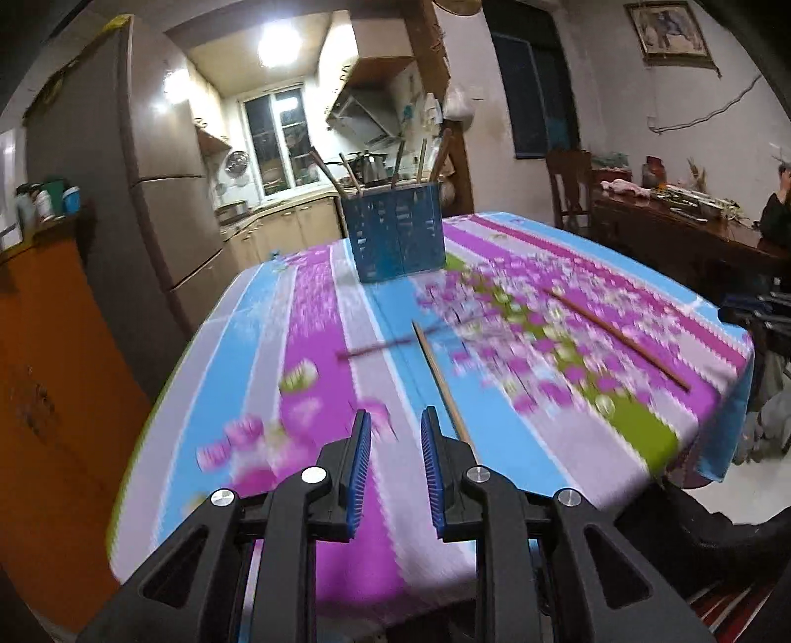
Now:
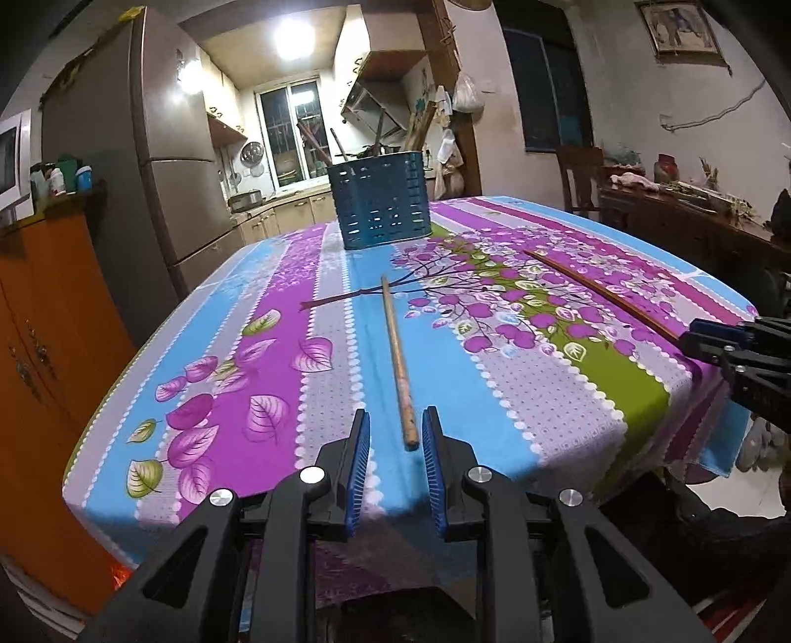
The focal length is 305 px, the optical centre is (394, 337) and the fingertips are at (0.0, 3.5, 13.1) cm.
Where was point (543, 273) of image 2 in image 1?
[565, 316]
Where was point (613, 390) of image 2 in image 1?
[637, 441]
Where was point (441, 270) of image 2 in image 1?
[470, 314]
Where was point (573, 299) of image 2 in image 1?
[596, 347]
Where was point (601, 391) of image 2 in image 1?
[628, 443]
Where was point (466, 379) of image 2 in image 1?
[523, 440]
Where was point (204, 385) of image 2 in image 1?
[256, 453]
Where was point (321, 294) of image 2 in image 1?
[353, 342]
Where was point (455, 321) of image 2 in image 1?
[498, 378]
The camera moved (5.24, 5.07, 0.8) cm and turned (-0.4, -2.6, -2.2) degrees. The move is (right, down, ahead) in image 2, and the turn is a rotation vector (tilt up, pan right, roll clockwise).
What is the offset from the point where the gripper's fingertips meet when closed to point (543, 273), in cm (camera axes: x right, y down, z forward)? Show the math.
In image 1: (565, 316)
Lens distortion: too large to triangulate
Estimated depth ≈ 29.5 cm
Right of the camera ≈ 16.0 cm
Down from the camera ≈ -6.9 cm
Offset = (right, down, depth) - fingertips = (16.0, -6.9, 29.5) - (0.0, 3.5, 13.1) = (16.0, -10.4, 16.4) cm
Would the fingertips close on that exact spot? no
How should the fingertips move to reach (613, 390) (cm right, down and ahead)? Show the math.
In image 1: (637, 441)
Lens distortion: too large to triangulate
Estimated depth ≈ 14.6 cm
Right of the camera ≈ 13.1 cm
Down from the camera ≈ 3.2 cm
Offset = (right, down, depth) - fingertips = (13.1, 3.2, 14.6) - (0.0, 3.5, 13.1) = (13.1, -0.3, 1.5) cm
Would the fingertips close on that exact spot? no
